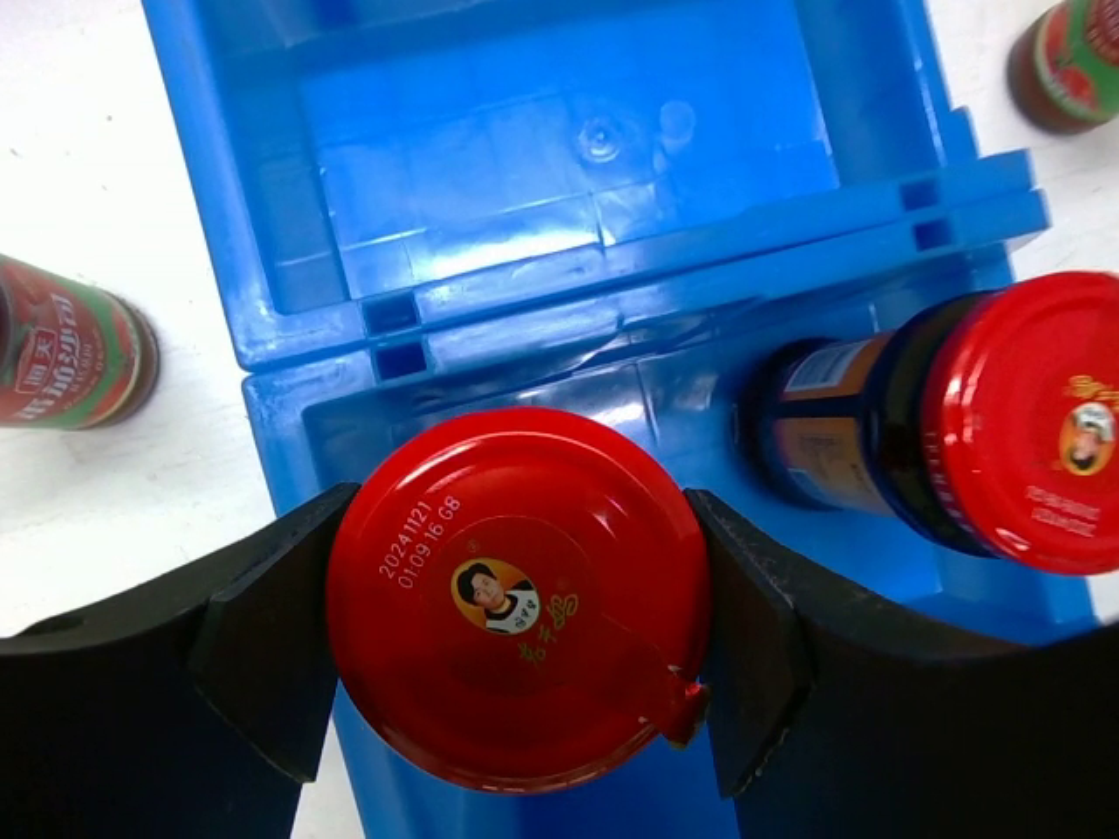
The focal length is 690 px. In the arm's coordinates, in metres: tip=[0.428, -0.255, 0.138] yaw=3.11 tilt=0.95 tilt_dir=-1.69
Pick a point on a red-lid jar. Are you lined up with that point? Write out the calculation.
Red-lid jar: pixel (518, 595)
Where the gripper would land, going straight down: (521, 503)
Error right in the picture ≈ -0.004 m
Error up in the picture ≈ -0.013 m
Picture right, in the arm's axes = (cos(yaw), sin(yaw)) = (cos(3.11), sin(3.11)) = (-1.000, 0.032)
Picture up, in the arm's axes = (-sin(yaw), cos(yaw)) = (-0.032, -1.000)
Move = error right × picture right + error up × picture up = -0.004 × (-1.000, 0.032) + (-0.013) × (-0.032, -1.000) = (0.004, 0.013) m
New position = tip + move = (0.428, -0.255) + (0.004, 0.013) = (0.432, -0.242) m
Distance to move = √(0.004² + 0.013²) = 0.014 m
Lined up (within 0.02 m)? 0.014 < 0.02, so yes
